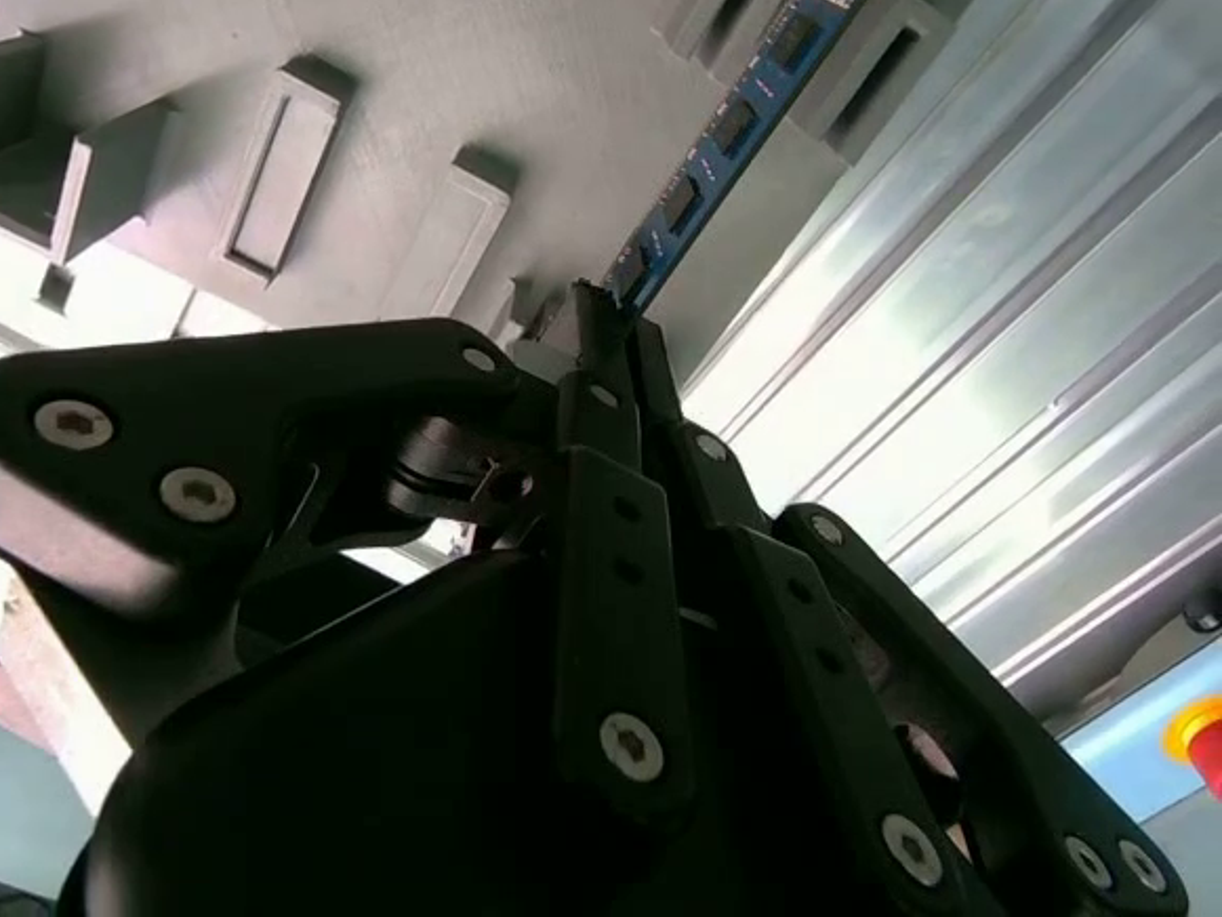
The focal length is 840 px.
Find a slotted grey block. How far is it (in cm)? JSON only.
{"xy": [308, 95], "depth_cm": 20.1}
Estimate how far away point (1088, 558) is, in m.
0.286
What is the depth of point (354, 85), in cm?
21.0
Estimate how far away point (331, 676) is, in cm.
6.8
